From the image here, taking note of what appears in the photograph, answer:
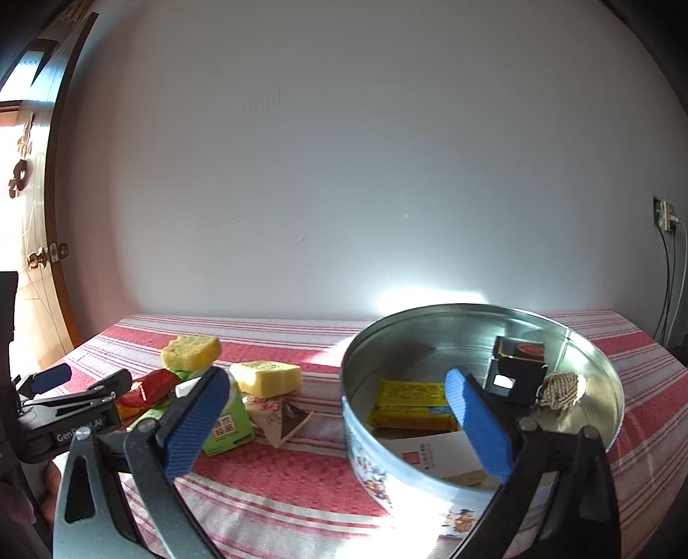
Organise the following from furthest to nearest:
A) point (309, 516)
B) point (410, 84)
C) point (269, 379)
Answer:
point (410, 84)
point (269, 379)
point (309, 516)

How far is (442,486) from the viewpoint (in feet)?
0.29

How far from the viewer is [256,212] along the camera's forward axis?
41.4cm

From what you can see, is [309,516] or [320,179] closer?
[309,516]

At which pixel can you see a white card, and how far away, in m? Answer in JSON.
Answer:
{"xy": [430, 452], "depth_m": 0.144}

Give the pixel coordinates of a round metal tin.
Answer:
[602,366]

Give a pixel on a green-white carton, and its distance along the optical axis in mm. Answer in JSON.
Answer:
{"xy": [228, 426], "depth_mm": 176}

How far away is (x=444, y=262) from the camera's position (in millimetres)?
393

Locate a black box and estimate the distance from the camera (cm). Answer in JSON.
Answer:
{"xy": [516, 370], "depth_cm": 19.2}

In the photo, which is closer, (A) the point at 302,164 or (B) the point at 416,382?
(B) the point at 416,382

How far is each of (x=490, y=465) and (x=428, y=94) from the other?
0.45 metres

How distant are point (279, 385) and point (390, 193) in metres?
0.31

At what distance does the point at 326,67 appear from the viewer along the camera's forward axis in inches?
12.22

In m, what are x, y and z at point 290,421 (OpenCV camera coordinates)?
(-0.040, 0.111, 0.208)

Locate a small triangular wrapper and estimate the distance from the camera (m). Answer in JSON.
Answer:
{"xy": [284, 419], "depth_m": 0.207}

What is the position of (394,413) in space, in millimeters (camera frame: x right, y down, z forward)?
(48, 98, 197)

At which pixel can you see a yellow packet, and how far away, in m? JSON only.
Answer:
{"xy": [409, 398], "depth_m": 0.210}

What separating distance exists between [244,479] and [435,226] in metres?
0.40

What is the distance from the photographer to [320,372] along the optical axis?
0.30 metres

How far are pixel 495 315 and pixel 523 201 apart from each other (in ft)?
0.72

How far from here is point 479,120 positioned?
30.4 centimetres

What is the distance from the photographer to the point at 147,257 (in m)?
0.48

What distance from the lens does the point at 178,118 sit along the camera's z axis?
37.0cm
